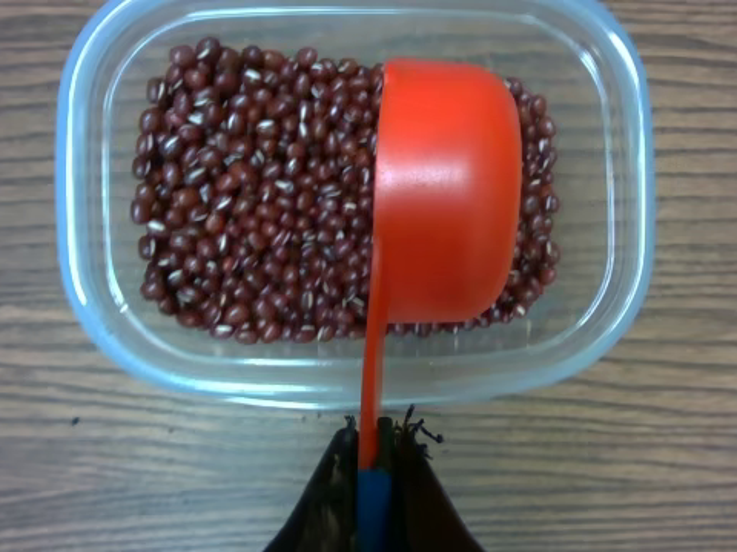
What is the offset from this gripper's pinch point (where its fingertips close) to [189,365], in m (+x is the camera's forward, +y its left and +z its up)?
(0.039, 0.051, 0.011)

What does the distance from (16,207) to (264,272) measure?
125 mm

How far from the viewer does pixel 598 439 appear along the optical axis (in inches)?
8.03

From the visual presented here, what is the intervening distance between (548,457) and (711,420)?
72mm

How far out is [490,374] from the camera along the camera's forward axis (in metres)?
0.135

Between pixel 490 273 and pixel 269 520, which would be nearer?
pixel 490 273

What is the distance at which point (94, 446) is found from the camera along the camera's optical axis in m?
0.204

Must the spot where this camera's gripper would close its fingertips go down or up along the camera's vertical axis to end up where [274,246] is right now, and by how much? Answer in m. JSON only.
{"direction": "up", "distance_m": 0.043}

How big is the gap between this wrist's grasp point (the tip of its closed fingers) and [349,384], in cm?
4.5

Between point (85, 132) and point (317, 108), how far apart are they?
6.4cm

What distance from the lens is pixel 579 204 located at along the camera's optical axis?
204mm

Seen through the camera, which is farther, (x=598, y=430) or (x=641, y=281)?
(x=598, y=430)

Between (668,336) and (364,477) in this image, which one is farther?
(668,336)

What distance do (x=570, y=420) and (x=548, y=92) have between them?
13.7 centimetres

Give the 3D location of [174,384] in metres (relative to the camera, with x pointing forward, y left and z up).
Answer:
(0.132, 0.050, -0.028)

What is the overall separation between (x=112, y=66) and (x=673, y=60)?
0.213 meters

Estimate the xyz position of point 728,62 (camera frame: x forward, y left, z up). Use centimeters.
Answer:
(20.5, -15.4, 9.2)

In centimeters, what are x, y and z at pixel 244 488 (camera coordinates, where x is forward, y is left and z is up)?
(20.4, 5.0, -8.6)

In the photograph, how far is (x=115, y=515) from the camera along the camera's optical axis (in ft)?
0.668

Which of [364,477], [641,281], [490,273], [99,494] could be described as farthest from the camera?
[99,494]

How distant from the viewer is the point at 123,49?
0.135 m

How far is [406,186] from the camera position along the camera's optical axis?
9.5 centimetres

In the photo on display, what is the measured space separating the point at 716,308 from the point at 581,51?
12.3 cm

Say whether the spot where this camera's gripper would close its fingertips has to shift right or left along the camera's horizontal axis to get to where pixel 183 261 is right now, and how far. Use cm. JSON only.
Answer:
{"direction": "left", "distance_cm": 5.7}

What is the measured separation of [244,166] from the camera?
150mm

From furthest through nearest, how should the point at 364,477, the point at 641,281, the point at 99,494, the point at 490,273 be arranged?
the point at 99,494, the point at 641,281, the point at 490,273, the point at 364,477

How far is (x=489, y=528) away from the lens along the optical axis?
0.204 m
